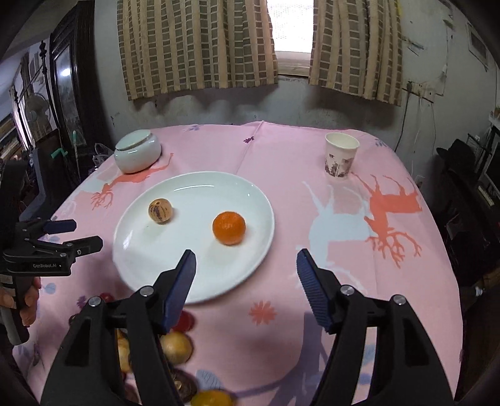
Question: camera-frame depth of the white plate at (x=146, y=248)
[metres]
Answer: 0.271 m

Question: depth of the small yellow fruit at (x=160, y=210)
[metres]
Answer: 0.287 m

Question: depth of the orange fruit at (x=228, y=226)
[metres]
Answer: 0.252 m

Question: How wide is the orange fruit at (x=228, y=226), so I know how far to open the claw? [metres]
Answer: 0.045 m

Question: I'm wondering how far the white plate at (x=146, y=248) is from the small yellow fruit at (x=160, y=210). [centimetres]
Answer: 6.6 cm

